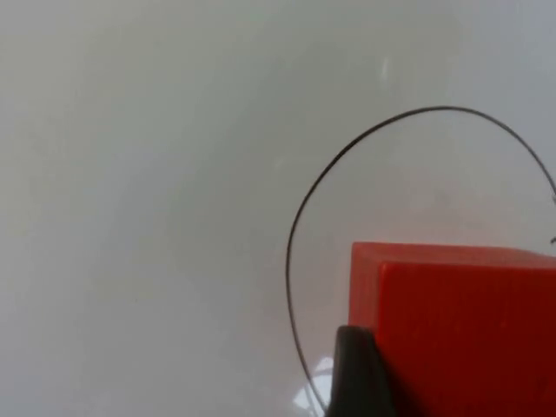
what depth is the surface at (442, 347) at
106 mm
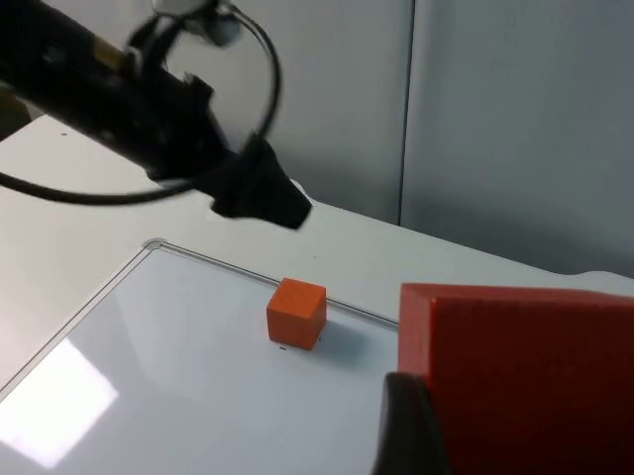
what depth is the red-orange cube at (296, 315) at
605 mm
